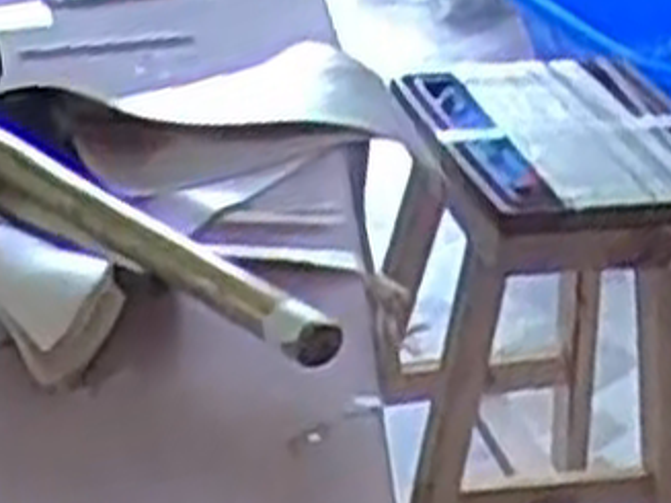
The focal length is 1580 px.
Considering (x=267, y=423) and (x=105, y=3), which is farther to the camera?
(x=105, y=3)

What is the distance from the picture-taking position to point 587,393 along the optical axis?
164.3cm

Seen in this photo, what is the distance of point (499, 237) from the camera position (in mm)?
1278

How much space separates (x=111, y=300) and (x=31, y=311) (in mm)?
31

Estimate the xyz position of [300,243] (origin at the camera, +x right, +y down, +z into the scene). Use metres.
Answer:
(-0.015, -0.004, 0.694)

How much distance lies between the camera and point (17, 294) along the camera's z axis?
59.4 cm

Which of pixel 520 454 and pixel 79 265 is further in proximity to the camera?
pixel 520 454

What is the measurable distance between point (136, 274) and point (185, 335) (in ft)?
0.12

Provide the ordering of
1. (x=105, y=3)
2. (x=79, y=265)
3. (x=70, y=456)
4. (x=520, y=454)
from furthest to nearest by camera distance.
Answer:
(x=520, y=454) → (x=105, y=3) → (x=79, y=265) → (x=70, y=456)

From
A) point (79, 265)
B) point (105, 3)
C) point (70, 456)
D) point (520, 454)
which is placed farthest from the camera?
point (520, 454)

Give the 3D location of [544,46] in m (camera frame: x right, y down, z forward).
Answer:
(0.322, -0.319, 2.499)

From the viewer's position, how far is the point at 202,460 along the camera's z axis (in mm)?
547

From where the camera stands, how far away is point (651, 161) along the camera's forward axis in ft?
4.31

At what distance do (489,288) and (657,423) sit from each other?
0.21m

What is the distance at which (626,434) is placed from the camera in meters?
1.73

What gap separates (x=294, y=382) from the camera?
58.0 cm

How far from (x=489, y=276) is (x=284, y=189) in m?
0.57

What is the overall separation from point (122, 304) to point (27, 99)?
5.59 inches

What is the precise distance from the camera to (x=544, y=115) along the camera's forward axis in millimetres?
1363

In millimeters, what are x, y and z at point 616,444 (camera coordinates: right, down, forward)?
(297, 205, 1723)

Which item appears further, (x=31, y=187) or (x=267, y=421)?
(x=31, y=187)

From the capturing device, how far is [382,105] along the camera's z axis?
851 mm

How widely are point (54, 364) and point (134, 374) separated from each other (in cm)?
3.3
